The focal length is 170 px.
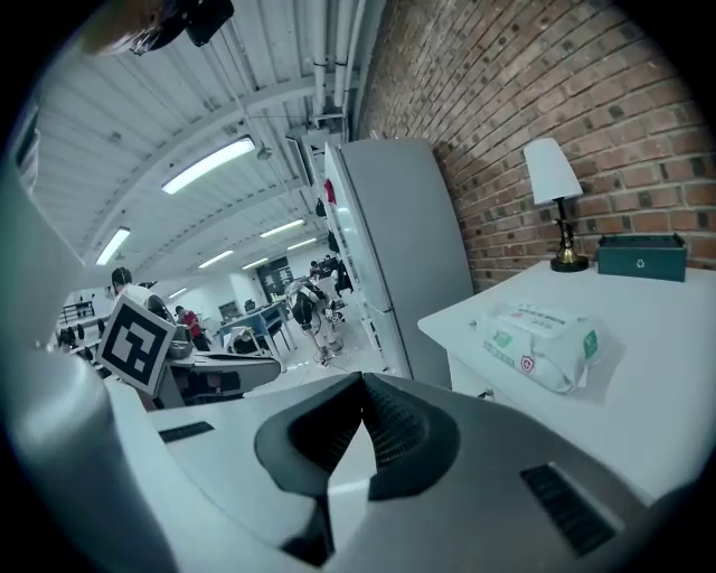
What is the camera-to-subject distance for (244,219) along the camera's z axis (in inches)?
131.40

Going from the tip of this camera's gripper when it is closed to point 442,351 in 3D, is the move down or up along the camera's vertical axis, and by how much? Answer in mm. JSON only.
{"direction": "down", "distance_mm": 326}

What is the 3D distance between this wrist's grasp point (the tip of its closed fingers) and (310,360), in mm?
2198

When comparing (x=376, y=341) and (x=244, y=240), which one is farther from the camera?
(x=244, y=240)

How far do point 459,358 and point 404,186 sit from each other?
791 millimetres

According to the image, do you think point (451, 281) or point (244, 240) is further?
point (244, 240)

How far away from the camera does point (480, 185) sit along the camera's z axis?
64.6 cm

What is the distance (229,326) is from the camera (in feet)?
5.40

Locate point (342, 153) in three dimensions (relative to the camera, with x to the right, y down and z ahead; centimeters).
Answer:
(-8.3, -62.7, 68.3)

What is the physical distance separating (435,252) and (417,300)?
0.26 meters

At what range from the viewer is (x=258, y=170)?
2.26 meters

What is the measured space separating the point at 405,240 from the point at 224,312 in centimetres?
457.7

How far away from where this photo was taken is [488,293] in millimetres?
425

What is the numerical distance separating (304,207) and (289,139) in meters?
2.02

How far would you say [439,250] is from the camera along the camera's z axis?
0.80 metres

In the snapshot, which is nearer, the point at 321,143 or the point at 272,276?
the point at 321,143

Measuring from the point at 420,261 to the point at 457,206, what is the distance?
1.464 feet

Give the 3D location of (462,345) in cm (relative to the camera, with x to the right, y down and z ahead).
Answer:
(18.6, 11.0, 26.9)

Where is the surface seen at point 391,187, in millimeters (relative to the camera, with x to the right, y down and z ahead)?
(148, -470, 736)

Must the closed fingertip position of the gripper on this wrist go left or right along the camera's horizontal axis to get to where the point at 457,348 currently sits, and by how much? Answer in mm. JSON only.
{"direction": "right", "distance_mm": 180}

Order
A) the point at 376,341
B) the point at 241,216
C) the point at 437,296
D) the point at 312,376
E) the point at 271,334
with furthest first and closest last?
the point at 241,216
the point at 271,334
the point at 312,376
the point at 376,341
the point at 437,296

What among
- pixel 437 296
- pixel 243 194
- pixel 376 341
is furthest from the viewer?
pixel 243 194

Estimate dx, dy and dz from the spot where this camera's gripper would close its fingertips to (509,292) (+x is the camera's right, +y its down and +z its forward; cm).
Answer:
(42.2, -3.2, 27.0)

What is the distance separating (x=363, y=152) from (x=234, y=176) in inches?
107.31

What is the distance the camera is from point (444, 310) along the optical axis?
1.409 ft

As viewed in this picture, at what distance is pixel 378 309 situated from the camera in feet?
2.85

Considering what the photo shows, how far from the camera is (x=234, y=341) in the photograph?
1607 mm
